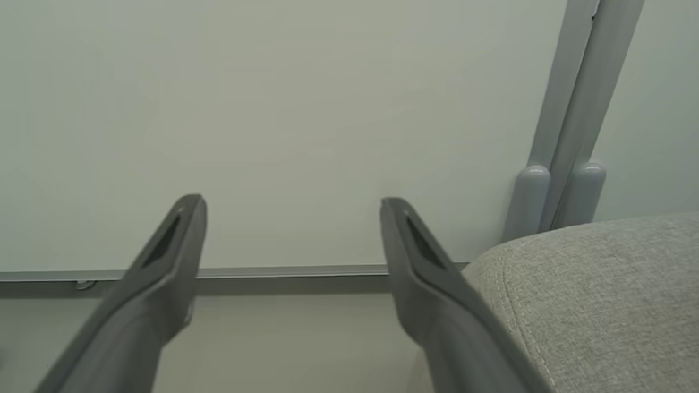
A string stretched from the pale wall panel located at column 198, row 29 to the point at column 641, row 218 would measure 0.414 metres.
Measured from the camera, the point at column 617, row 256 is 0.279 metres away.
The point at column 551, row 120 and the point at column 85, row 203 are 0.590 metres apart.
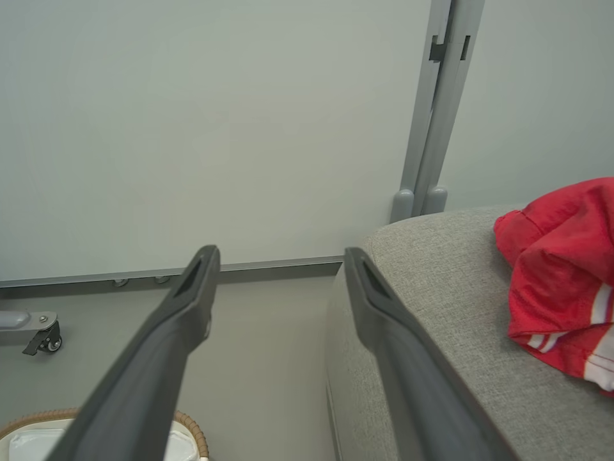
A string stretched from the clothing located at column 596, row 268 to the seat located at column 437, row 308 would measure 0.105 metres.
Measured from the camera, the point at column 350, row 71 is 0.500 metres away.
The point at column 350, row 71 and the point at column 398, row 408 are 0.522 metres apart.
